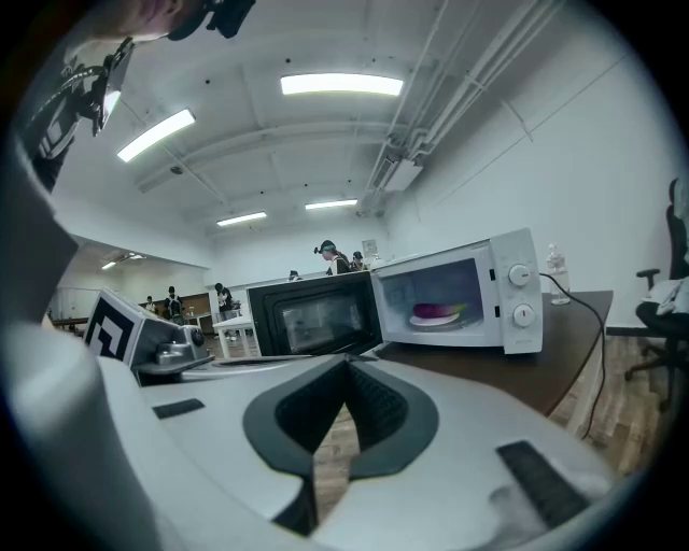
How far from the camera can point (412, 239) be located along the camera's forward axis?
3.717 meters

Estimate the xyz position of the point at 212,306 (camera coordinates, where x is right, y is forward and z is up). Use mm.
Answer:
(-3963, 3998, -996)

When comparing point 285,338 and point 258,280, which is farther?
point 258,280

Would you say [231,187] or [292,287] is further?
[231,187]

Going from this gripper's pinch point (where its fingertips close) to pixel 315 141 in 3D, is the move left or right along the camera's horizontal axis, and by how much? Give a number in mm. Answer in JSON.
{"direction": "left", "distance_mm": 489}

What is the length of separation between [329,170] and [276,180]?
122.7 centimetres

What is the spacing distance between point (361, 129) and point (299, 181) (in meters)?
1.794

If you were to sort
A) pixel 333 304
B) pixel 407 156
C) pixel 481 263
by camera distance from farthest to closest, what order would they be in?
pixel 407 156 → pixel 333 304 → pixel 481 263

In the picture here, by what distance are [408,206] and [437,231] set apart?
1126mm

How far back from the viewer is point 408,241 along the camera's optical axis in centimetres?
391.4

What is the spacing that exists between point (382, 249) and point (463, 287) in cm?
434.0

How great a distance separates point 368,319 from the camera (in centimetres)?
47.8

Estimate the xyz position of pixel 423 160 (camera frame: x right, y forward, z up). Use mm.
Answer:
(1525, 2640, 2197)

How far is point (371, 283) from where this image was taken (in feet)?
1.641

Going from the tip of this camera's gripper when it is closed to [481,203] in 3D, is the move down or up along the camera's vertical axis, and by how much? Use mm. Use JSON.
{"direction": "up", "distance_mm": 1011}

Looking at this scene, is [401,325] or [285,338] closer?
[285,338]

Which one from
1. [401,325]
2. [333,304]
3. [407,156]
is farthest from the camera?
[407,156]

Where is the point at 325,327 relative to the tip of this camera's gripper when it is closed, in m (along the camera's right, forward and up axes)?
(-0.046, 0.306, -0.092)

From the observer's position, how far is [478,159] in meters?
1.569

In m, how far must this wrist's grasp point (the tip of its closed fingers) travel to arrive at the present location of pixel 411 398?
0.064

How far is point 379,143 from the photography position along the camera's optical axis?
2.525m

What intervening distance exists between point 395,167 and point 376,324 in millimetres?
3121

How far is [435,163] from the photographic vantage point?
2370 mm

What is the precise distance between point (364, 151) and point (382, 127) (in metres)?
0.637

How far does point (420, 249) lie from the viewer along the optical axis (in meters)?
3.497

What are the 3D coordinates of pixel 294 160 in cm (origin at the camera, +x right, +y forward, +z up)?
(-100.6, 274.2, 219.6)

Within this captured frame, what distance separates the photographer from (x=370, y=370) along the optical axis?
0.079 metres
